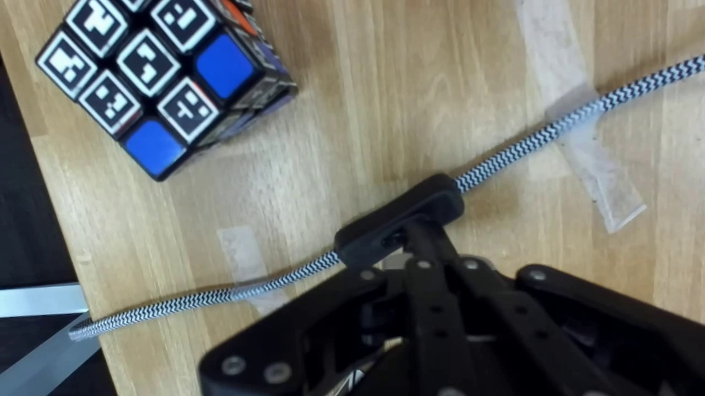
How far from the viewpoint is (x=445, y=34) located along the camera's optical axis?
0.160 meters

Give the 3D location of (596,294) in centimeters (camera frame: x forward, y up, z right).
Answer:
(11.1, -2.6, 6.7)

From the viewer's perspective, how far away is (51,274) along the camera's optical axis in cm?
106.3

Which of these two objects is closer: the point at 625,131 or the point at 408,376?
the point at 408,376

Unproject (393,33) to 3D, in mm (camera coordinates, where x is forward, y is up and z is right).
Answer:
(161, 67, 16)

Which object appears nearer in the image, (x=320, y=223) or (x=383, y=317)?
(x=383, y=317)

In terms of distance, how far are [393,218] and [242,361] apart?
0.096 meters

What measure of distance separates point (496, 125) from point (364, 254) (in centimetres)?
7.8

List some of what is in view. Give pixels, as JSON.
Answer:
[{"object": "taped cord", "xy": [528, 145]}]

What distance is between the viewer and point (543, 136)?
0.163m

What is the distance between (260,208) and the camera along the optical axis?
18.8 centimetres

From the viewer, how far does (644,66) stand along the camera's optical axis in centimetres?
15.6

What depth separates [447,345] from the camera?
3.34 inches

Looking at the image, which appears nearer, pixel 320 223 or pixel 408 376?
pixel 408 376

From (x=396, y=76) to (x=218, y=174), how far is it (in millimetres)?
91

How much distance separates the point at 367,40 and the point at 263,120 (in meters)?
0.055

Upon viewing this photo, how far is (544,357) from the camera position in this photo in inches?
3.15

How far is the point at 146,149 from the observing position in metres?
0.130
